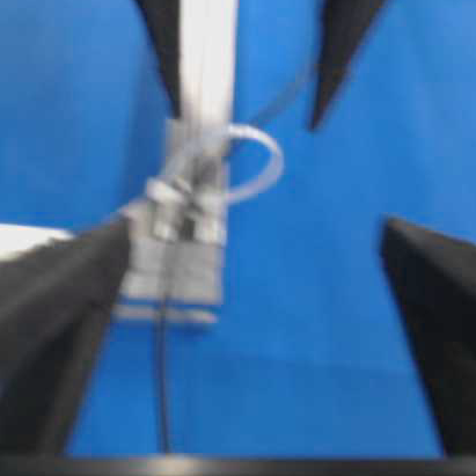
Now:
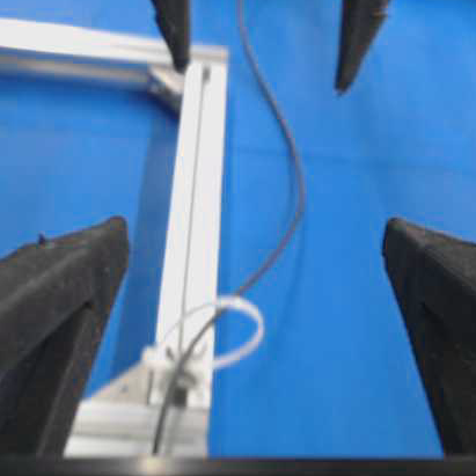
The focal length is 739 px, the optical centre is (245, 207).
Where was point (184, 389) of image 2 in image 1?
[195, 221]
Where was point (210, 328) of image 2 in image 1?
[223, 161]
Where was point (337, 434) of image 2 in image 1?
[356, 274]
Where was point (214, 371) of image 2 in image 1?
[229, 205]
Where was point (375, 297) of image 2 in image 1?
[403, 132]
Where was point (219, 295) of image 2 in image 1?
[234, 122]
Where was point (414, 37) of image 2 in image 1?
out of view
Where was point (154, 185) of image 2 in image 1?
hidden
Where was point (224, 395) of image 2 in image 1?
[237, 231]
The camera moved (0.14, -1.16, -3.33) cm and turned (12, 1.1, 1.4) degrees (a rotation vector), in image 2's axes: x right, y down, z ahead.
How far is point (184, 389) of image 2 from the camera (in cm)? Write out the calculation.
Same point in image 1: (195, 221)
Lens distortion: small
Corrected for the turn = (195, 221) rotated by (-12, -1.1, -1.4) degrees = (181, 380)
Disparity in y = 380 - 389 = -9 px, too small to triangulate
Depth by eye ~ 36.2 cm
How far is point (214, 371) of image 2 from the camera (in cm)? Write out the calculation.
Same point in image 1: (229, 205)
Lens distortion: small
Corrected for the turn = (229, 205) rotated by (-12, -1.1, -1.4) degrees = (216, 363)
Disparity in y = 363 - 371 = -8 px, too small to triangulate
Depth by eye ~ 40.6 cm
